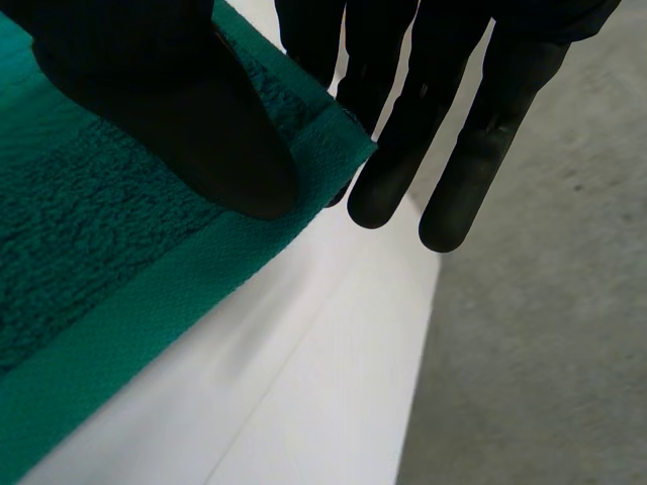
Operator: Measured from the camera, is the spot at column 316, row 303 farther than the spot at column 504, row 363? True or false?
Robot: false
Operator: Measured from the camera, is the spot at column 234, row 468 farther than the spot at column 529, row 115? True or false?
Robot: false
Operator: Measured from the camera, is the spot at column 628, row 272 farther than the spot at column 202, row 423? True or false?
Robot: true
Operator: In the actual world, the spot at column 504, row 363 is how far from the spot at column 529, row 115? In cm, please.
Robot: 41.1 cm
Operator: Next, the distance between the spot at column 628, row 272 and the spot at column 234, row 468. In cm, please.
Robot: 60.7 cm
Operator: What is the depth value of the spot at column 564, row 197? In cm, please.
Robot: 55.1 cm
